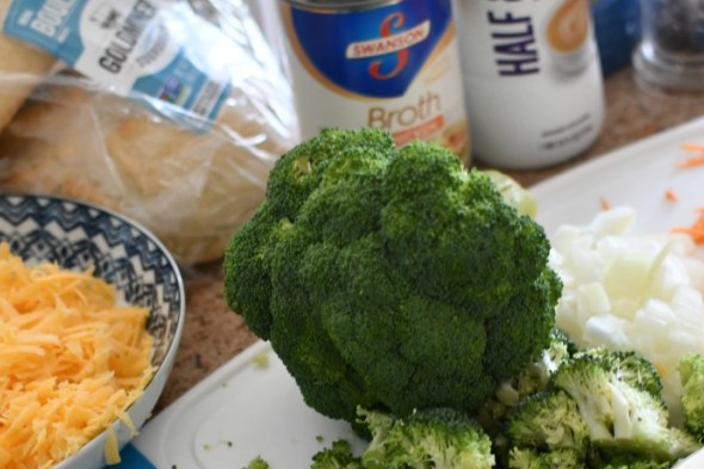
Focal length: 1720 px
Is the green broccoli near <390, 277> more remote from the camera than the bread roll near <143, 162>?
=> no
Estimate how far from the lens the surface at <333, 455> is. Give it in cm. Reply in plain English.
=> Judging by eye, the surface at <333, 455> is 72.0cm from the camera.
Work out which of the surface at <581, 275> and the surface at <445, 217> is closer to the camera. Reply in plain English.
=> In the depth comparison of the surface at <581, 275> and the surface at <445, 217>, the closer one is the surface at <445, 217>.
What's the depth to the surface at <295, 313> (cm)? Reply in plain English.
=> The photo places the surface at <295, 313> at a depth of 69.6cm.
